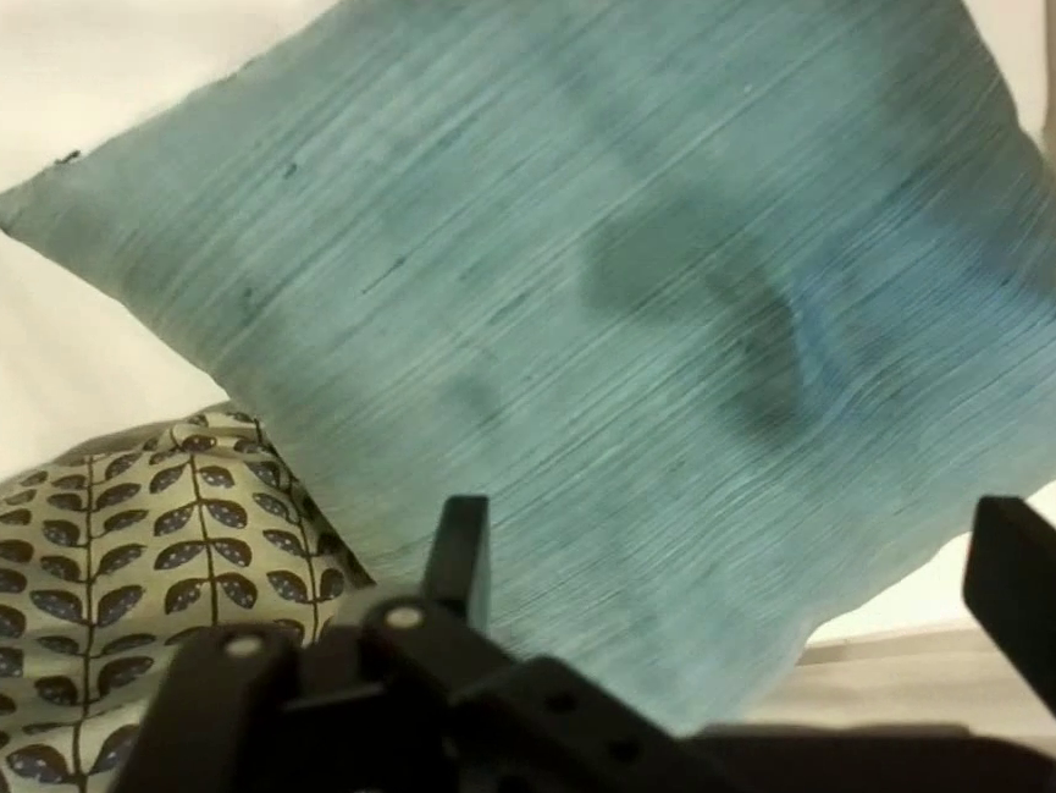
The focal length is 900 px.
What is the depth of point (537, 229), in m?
0.353
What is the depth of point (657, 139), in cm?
34.7
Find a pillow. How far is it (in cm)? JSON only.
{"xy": [632, 260], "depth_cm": 36.1}
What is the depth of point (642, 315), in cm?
36.9
